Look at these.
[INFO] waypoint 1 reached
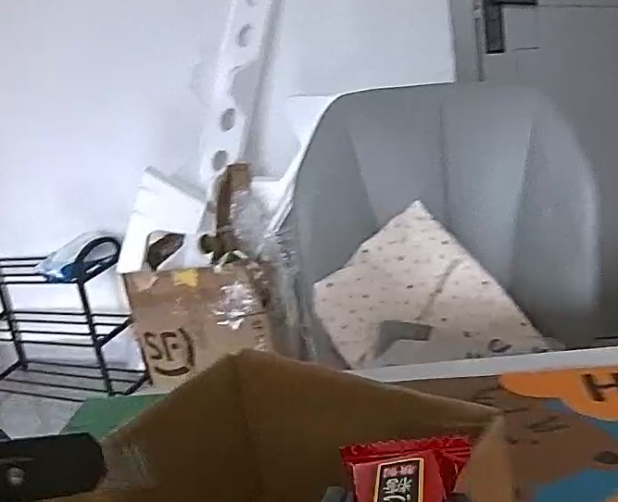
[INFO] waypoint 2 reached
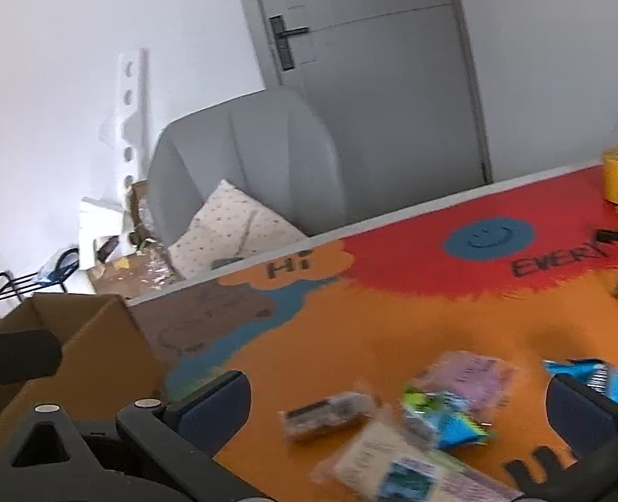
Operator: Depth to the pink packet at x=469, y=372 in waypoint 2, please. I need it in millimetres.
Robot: Looks like 254 mm.
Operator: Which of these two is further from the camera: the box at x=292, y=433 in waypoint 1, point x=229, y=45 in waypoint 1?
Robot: That would be point x=229, y=45 in waypoint 1.
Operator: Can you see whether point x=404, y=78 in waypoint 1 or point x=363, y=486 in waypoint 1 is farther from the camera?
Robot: I'd go with point x=404, y=78 in waypoint 1.
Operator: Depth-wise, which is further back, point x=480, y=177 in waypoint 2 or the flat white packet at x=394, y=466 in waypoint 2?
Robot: Point x=480, y=177 in waypoint 2, by depth.
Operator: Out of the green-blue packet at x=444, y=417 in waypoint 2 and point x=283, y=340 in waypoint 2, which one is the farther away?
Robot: Point x=283, y=340 in waypoint 2.
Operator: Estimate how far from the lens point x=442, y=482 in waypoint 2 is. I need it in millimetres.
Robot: It's about 190 mm away.
